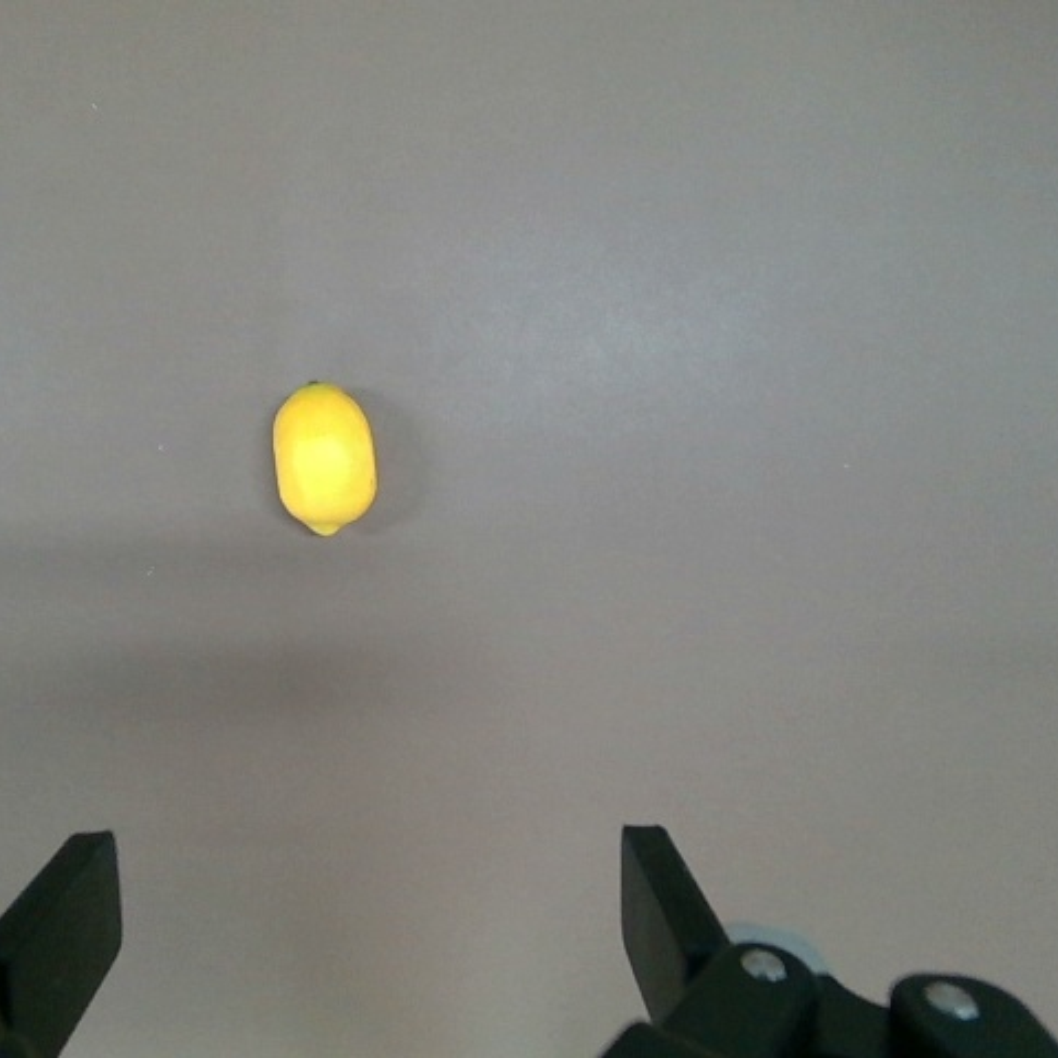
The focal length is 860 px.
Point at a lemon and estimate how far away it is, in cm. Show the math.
Position in the image: (325, 461)
Opposite edges: (316, 382), (333, 533)
Span in pixels = sqrt((333 - 316)^2 + (533 - 382)^2) = 152 px
Real span ≈ 9.1 cm
Distance from the camera = focal length * real span / span in pixels = 860 * 9.1 / 152 = 51.5 cm
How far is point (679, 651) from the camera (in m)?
0.566
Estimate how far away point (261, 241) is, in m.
0.534
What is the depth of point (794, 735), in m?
0.573
